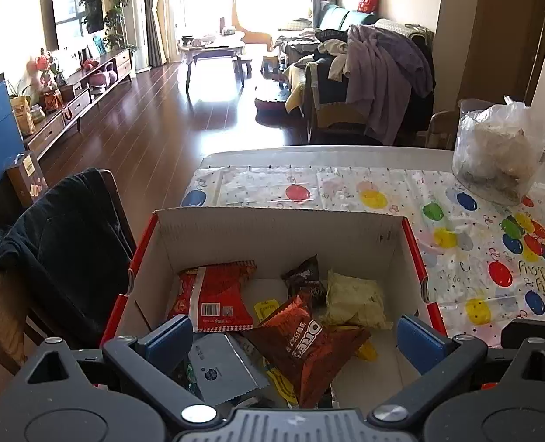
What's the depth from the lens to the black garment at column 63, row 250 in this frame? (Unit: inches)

The black garment at column 63, row 250 sits about 19.4 in away.

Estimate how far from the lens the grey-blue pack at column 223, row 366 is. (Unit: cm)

Estimated at 28.1 cm.

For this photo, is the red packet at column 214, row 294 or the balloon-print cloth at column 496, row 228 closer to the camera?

It looks like the red packet is nearer.

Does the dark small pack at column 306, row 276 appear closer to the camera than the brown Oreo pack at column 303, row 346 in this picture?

no

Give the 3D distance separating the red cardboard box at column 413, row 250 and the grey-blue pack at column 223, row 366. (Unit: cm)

roughly 21.6 cm

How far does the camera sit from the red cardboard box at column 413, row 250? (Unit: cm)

30.3 cm, roughly.

